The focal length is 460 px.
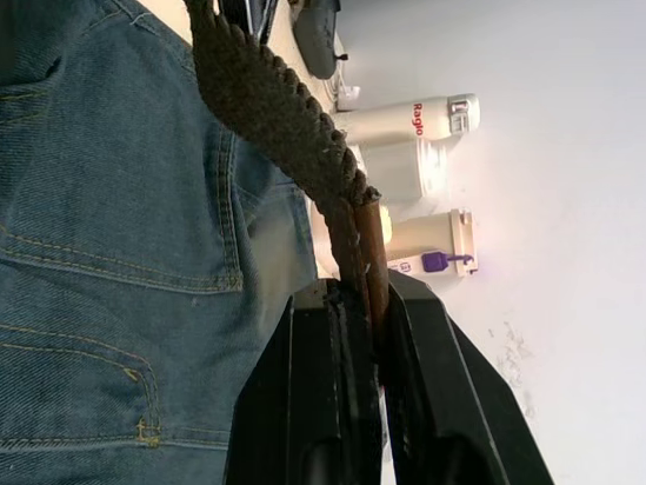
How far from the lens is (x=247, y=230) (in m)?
0.366

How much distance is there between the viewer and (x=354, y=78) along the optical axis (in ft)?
2.665

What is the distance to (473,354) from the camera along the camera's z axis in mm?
68

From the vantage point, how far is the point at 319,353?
6.8cm

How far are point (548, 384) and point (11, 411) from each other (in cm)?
58.3

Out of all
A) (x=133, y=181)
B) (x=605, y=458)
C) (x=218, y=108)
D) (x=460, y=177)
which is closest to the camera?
(x=218, y=108)

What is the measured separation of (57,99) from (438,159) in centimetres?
55.6

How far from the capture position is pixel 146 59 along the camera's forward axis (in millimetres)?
262

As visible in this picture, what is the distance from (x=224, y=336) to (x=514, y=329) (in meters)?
0.443

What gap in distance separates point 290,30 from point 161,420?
1.581ft

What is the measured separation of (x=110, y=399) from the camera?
8.17 inches

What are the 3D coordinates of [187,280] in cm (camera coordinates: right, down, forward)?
(-8.2, 2.3, 27.9)

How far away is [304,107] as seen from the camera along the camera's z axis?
3.48 inches

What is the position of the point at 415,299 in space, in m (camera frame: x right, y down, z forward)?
(0.015, 0.010, 0.076)

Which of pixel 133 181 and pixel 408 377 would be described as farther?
pixel 133 181

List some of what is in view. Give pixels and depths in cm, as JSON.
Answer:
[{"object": "braided belt", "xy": [267, 95], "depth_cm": 9.3}]

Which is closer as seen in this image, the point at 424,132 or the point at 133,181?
the point at 133,181

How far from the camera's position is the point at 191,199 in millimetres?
296
